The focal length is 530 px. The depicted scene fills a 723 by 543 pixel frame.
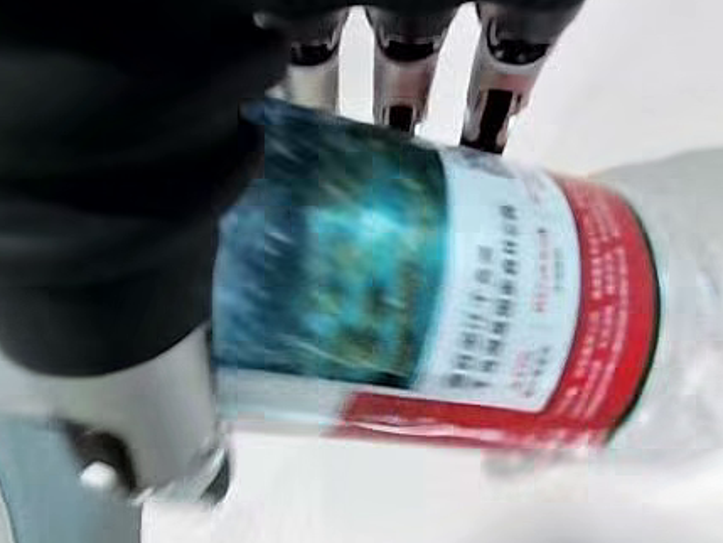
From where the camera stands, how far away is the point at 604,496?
14.7cm

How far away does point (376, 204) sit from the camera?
0.301ft

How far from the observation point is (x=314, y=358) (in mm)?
84

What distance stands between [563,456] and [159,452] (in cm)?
12.8

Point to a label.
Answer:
(454, 304)

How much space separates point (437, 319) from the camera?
88 millimetres

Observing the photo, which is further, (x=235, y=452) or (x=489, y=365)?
(x=235, y=452)

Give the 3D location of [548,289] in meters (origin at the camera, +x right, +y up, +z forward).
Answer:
(0.032, -0.003, 0.097)

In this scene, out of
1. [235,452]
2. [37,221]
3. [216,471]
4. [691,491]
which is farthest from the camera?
[235,452]

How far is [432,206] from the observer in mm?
96

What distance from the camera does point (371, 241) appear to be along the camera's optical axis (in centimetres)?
8.8

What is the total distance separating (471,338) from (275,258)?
3.5 centimetres

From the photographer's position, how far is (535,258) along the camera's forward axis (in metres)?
0.097

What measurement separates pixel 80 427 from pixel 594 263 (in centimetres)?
8.8

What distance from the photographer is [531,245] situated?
99 millimetres

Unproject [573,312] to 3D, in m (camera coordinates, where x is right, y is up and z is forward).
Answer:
(0.036, -0.007, 0.097)

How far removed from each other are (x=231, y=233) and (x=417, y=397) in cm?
4.1

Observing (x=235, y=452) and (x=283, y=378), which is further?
(x=235, y=452)
